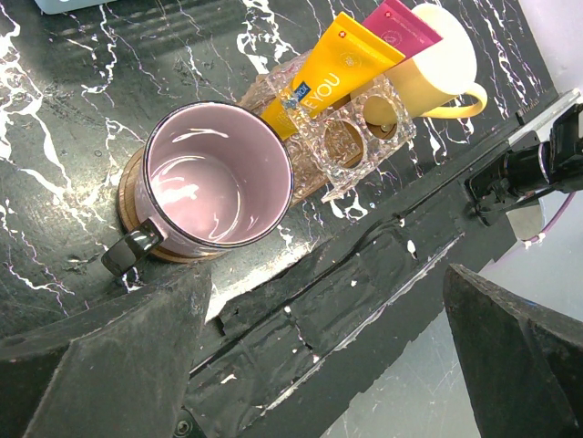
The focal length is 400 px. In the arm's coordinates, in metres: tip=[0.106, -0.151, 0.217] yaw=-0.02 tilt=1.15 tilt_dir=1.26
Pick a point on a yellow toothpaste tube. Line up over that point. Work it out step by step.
Yellow toothpaste tube: pixel (351, 57)
Spot straight below the gripper: (191, 284)
Gap right in the picture ≈ 0.044 m
Gap up in the picture ≈ 0.130 m
Picture right, in the arm's axes = (cos(yaw), sin(yaw)) = (cos(-0.02), sin(-0.02)) = (1.000, -0.020)
Picture up, in the arm's axes = (-sin(yaw), cos(yaw)) = (0.020, 1.000)
Move = gap right * picture right + gap up * picture up = 0.044 * (1.000, -0.020) + 0.130 * (0.020, 1.000) = (0.047, 0.129) m
Target = tip + move = (0.106, -0.151) + (0.047, 0.129) = (0.153, -0.022) m
Length of the move = sqrt(0.047^2 + 0.129^2) = 0.137 m
Lined up already (within 0.02 m)? 0.137 >= 0.02, so no
